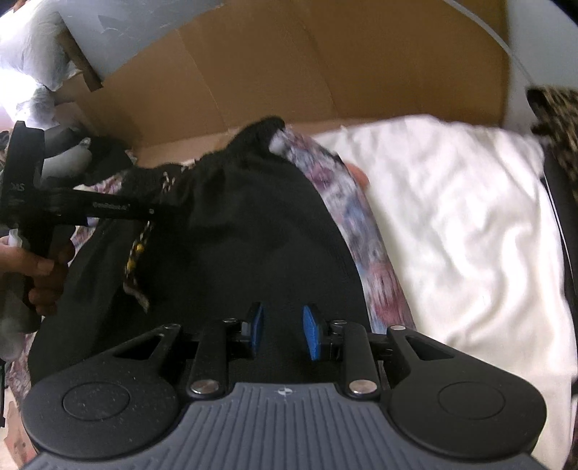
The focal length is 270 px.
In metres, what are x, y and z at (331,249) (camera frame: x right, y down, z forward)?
(0.035, 0.003, 0.207)

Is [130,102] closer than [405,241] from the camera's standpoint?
No

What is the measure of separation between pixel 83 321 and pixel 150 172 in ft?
0.778

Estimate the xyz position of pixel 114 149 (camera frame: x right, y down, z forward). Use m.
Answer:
(-0.458, -0.259, 0.580)

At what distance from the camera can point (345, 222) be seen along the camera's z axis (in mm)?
209

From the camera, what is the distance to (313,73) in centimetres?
30.9

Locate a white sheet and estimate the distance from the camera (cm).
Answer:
(452, 217), 19.5 cm

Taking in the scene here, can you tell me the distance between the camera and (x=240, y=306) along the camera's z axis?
21.0cm

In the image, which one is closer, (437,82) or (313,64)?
(437,82)

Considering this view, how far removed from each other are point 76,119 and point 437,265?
2.926 ft

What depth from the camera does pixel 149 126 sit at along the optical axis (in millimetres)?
546

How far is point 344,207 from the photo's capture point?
0.213 m

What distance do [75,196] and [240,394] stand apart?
0.223 meters

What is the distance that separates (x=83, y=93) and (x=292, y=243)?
707 millimetres

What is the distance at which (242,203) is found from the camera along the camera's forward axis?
0.870 feet

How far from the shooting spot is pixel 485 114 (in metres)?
0.236

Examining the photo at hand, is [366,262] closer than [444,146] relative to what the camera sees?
Yes

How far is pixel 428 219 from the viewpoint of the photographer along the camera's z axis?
0.673 ft
